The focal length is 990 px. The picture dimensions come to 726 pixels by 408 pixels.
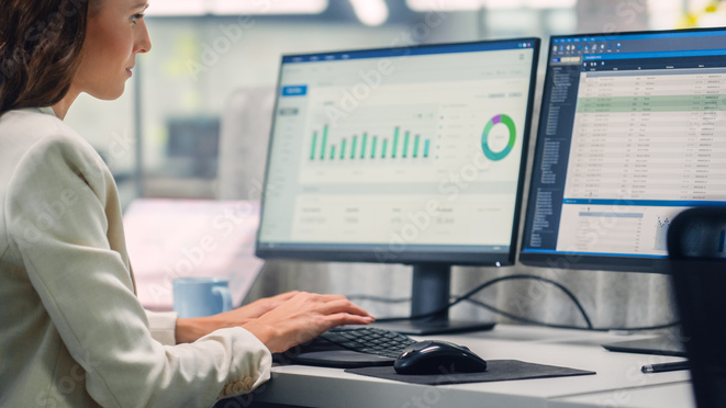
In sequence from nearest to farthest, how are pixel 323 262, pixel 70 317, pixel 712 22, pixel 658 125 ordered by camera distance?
pixel 70 317, pixel 658 125, pixel 323 262, pixel 712 22

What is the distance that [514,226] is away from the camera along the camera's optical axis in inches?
54.1

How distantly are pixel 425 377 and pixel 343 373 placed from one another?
10 centimetres

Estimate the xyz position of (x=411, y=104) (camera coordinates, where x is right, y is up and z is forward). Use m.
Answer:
(0.07, 0.15, 1.48)

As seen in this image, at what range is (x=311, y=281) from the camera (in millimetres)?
1727

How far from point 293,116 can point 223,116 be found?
0.33 m

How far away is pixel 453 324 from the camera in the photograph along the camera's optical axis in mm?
1461

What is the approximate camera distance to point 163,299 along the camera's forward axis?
162 cm

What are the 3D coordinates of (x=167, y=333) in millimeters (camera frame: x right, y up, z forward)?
(-243, -162, 1230)

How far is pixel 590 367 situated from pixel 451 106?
1.59 feet

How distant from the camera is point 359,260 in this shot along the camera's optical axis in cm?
148

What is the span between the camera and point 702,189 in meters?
1.26

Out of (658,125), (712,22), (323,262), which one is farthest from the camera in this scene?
(712,22)

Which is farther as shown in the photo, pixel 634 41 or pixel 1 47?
pixel 634 41

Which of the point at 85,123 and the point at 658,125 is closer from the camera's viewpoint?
the point at 658,125

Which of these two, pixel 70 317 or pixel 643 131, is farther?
pixel 643 131

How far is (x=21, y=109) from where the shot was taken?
1.00 metres

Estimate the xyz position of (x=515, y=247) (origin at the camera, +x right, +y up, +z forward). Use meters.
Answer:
(0.21, -0.06, 1.38)

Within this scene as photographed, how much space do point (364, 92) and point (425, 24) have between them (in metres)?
2.46

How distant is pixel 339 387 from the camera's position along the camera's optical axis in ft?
3.43

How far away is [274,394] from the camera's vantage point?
1.09 m

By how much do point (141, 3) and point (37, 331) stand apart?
15.1 inches

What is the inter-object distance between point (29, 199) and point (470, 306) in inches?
33.8
